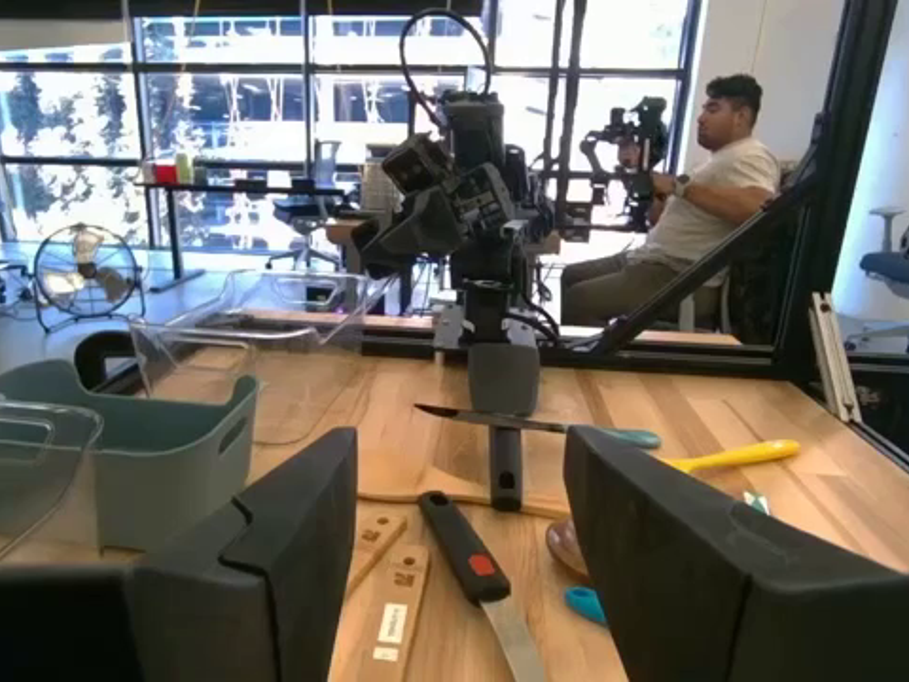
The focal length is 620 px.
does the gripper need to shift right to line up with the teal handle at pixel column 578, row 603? yes
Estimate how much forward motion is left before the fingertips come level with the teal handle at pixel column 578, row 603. 18.5cm
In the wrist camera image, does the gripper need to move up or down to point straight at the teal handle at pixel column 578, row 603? down
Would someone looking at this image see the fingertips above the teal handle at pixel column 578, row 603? yes
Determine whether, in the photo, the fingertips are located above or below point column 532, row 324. below
